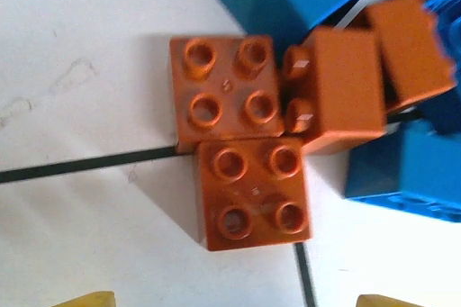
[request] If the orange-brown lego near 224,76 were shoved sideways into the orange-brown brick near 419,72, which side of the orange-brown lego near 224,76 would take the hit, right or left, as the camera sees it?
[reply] right
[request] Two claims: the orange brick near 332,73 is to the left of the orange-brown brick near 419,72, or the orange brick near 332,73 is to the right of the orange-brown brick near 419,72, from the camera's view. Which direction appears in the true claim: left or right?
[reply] left
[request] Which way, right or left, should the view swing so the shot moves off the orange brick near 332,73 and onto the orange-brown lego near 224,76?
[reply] left
